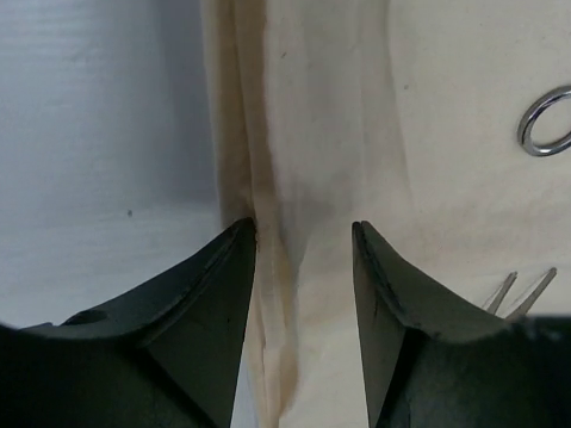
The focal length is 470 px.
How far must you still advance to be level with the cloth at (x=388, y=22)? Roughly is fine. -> Estimated 1 in.
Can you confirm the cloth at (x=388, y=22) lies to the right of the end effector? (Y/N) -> Y
